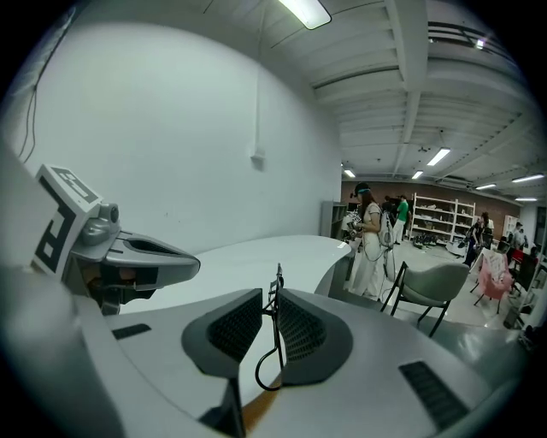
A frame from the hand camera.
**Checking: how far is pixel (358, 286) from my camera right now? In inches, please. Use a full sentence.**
Looking through the camera, pixel (358, 286) is about 55.8 in away.

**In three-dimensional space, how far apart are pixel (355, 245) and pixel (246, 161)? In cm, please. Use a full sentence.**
A straight line from pixel (355, 245) to pixel (246, 161) would be 179.2 cm long.

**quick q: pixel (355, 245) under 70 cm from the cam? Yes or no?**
no

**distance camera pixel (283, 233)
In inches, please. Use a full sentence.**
Relative to the camera, pixel (283, 233) sits at a depth of 43.4 in.

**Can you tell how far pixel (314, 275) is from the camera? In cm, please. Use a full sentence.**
Pixel (314, 275) lies at roughly 46.0 cm from the camera.

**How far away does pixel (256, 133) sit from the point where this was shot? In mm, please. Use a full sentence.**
Pixel (256, 133) sits 751 mm from the camera.

